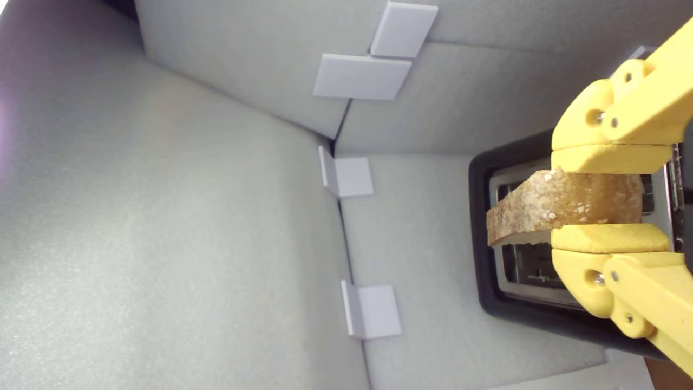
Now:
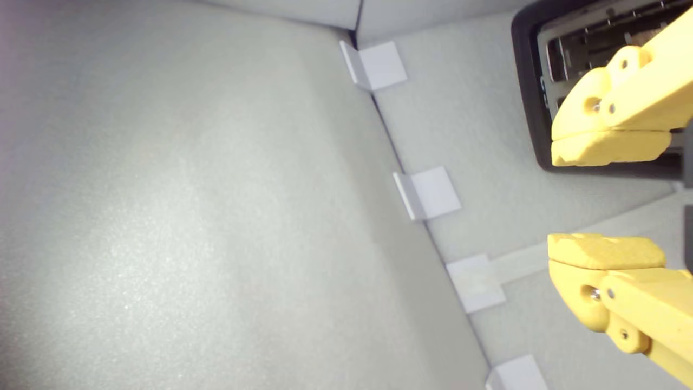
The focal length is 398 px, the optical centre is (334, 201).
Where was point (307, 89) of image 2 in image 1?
[278, 181]
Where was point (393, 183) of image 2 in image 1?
[339, 291]
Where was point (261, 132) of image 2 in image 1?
[221, 209]
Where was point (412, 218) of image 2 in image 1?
[350, 333]
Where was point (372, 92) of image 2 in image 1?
[339, 198]
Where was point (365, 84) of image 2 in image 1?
[333, 189]
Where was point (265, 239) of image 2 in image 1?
[188, 317]
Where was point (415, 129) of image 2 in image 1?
[372, 243]
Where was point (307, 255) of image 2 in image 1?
[229, 345]
